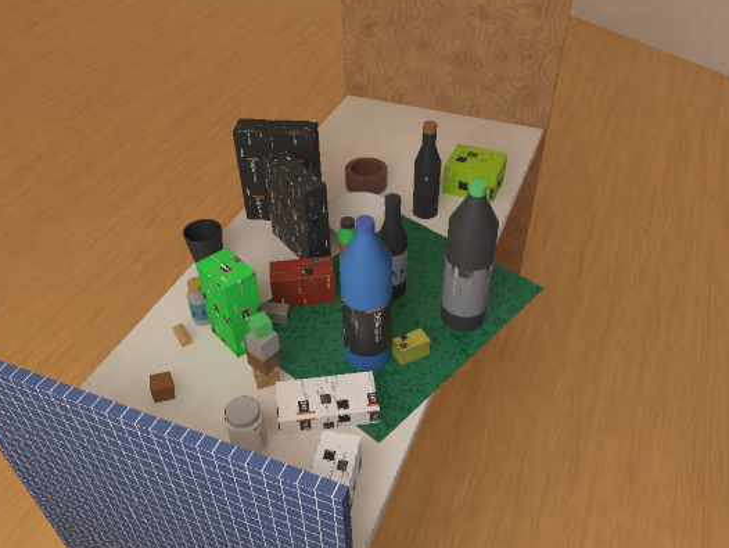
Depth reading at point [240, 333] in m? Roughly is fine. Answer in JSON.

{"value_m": 1.2}

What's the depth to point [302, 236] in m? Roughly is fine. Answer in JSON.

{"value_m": 1.4}

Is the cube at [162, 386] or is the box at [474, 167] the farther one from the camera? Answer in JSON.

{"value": "box"}

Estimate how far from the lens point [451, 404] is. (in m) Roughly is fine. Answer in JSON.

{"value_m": 2.1}

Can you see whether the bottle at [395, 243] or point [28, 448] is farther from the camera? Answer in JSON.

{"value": "bottle at [395, 243]"}

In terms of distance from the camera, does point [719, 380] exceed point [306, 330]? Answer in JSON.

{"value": true}

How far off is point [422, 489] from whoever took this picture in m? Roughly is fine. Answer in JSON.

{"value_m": 1.8}

